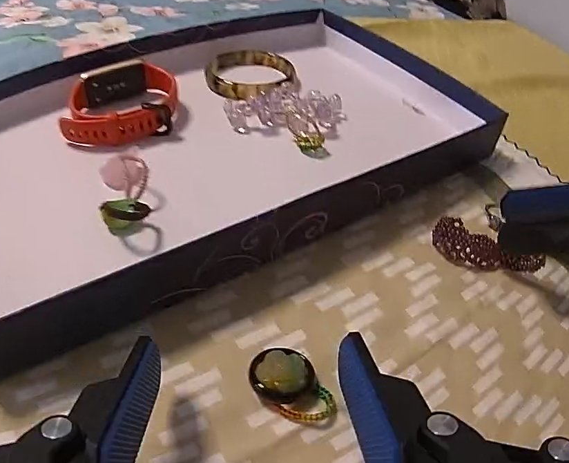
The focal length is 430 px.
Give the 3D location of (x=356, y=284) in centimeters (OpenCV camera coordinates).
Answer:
(2.9, 2.1, 17.1)

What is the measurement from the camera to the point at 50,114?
0.772ft

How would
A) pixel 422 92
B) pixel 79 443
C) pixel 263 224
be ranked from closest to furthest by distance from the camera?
1. pixel 79 443
2. pixel 263 224
3. pixel 422 92

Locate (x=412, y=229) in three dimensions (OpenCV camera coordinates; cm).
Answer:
(6.1, -0.1, 19.6)

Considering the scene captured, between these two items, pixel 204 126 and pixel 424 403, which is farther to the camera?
pixel 204 126

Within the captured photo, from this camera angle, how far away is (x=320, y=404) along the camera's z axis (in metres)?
0.133

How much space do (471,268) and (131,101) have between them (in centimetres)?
21.8

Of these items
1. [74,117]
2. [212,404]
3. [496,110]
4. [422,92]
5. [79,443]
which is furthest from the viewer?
[422,92]

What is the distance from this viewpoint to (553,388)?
0.142 m

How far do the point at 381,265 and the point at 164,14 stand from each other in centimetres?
59.3

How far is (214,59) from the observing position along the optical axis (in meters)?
0.278

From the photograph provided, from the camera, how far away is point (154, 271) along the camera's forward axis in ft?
0.438

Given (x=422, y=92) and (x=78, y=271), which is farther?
(x=422, y=92)

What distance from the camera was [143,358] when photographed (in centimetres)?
10.3

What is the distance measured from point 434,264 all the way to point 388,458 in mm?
122

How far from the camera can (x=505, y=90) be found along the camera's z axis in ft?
1.066

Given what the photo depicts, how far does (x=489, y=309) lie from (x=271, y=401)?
102 mm

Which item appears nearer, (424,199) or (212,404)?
(212,404)

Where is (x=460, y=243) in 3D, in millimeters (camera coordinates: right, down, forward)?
(85, 6, 191)

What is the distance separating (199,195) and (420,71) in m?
0.182

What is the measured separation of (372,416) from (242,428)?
2.16 inches

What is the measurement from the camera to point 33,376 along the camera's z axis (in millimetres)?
126

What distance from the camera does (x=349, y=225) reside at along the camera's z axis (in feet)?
0.634
